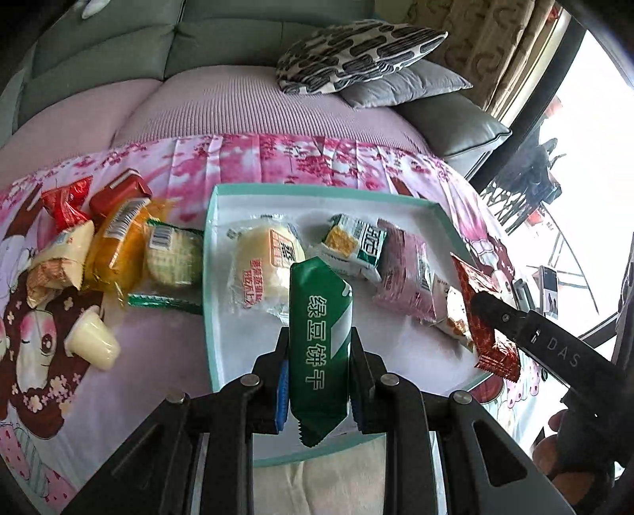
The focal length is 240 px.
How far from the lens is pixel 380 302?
0.659 feet

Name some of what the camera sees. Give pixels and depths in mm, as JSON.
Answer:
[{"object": "teal-rimmed white tray", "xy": [209, 317], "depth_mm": 146}, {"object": "green biscuit packet", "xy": [319, 348], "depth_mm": 92}, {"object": "pink cartoon cloth", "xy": [159, 357], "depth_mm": 144}, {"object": "pink packet", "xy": [404, 273], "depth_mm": 201}, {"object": "yellow bun", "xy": [263, 269], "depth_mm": 150}, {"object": "round cracker pack", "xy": [172, 258], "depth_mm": 159}]

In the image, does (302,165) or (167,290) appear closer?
(167,290)

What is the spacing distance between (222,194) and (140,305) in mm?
125

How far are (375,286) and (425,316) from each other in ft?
0.181

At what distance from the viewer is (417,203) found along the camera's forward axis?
0.960 ft

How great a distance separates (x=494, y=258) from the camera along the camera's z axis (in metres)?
0.323

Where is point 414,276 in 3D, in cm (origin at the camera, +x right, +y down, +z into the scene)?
(8.6, 0.3, 20.1)

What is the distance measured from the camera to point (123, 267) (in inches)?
5.50

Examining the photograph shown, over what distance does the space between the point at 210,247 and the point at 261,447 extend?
149mm

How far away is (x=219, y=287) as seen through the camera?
0.156 m

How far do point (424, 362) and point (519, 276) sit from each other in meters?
0.321

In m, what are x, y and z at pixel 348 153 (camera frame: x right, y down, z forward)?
(0.053, -0.191, 0.356)

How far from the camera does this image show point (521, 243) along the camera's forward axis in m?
1.082

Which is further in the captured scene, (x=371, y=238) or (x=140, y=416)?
(x=371, y=238)

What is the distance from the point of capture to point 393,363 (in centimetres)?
19.0

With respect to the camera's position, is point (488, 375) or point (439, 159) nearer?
point (488, 375)

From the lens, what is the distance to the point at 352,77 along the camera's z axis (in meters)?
0.406
